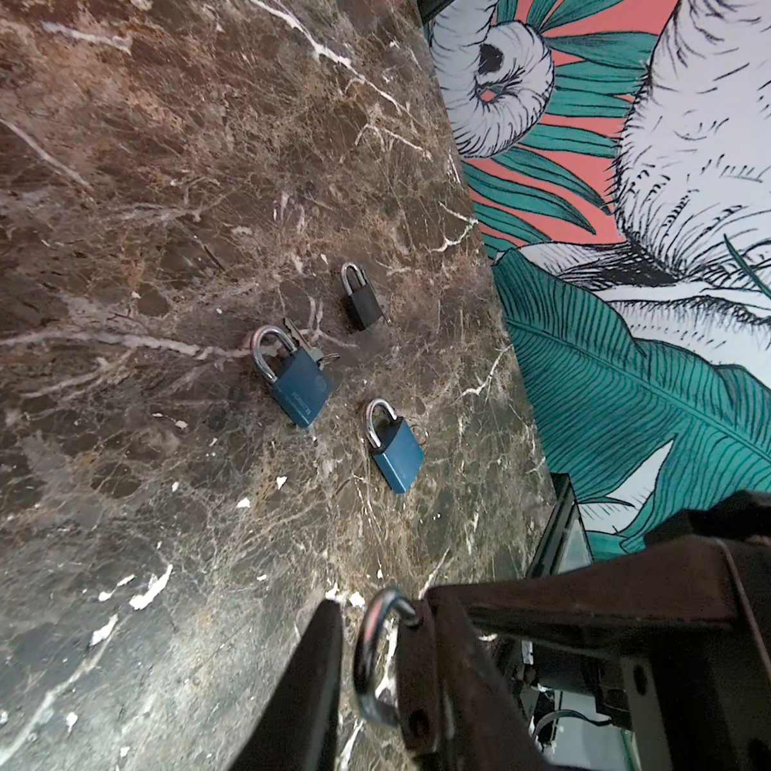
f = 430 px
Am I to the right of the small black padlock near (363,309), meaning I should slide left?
yes
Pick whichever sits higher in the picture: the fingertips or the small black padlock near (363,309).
the small black padlock near (363,309)
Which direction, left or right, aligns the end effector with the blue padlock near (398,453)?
right
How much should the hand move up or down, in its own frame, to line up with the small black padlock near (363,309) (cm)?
2.7 down
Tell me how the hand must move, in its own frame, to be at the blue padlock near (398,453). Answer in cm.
1.5 right / 12.0 down / 21.8 forward
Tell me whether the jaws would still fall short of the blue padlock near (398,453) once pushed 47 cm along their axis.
no
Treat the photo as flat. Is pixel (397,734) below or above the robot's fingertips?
below
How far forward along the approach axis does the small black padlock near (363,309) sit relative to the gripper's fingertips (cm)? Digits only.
27.2
